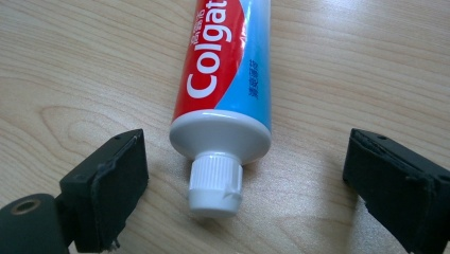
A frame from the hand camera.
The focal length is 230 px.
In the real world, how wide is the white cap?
Around 1.7 cm across.

